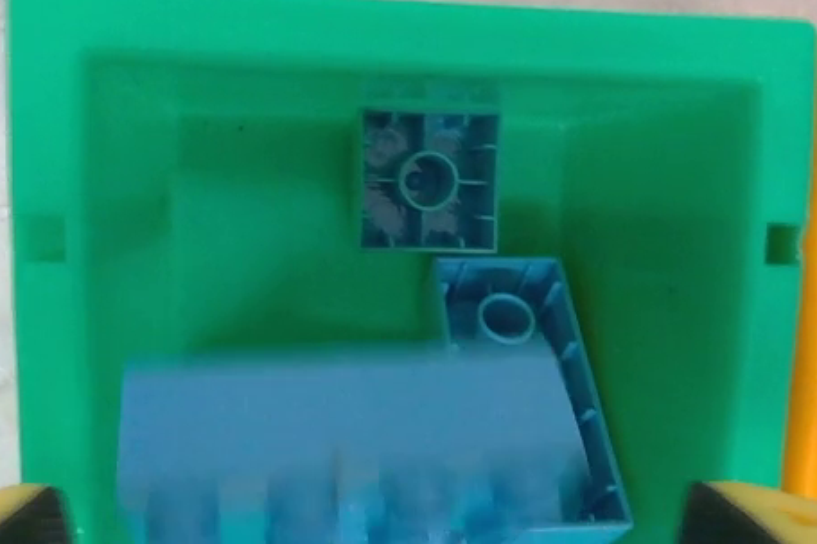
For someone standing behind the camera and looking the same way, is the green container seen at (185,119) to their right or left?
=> Left.
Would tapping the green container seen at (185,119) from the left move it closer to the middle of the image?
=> Yes.
